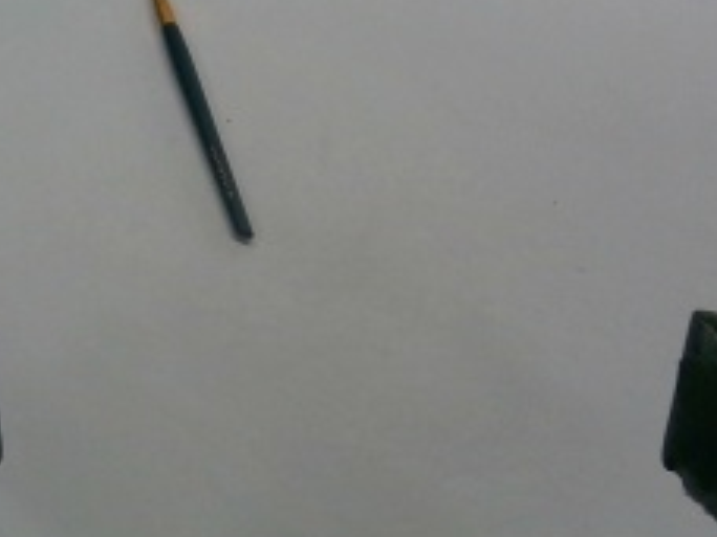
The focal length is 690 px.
Between the spot at pixel <70, 211> and the spot at pixel <353, 32>, the object deeper in the scene is the spot at pixel <353, 32>.
Between the pencil at pixel <199, 111> and the spot at pixel <526, 478>, the object deeper in the scene is the pencil at pixel <199, 111>.
Between the spot at pixel <448, 61> and the spot at pixel <246, 196>, the object deeper in the scene is the spot at pixel <448, 61>.
Straight-line distance, the pencil at pixel <199, 111> to the spot at pixel <246, 196>: 4.2 cm.
The spot at pixel <158, 80> is at a depth of 25.5 cm.
The distance from the camera to the spot at pixel <231, 152> comes out to 23.6 cm.
